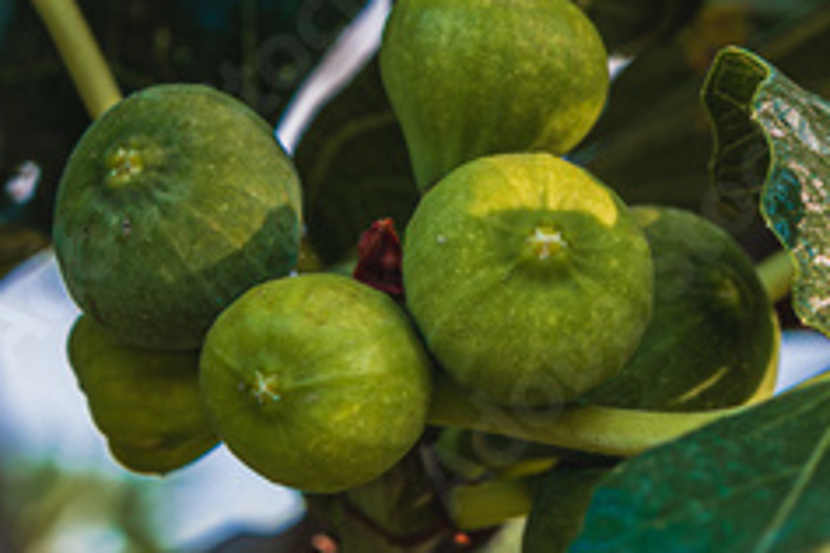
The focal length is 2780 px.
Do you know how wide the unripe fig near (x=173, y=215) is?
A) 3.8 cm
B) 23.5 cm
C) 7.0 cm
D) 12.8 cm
A) 3.8 cm
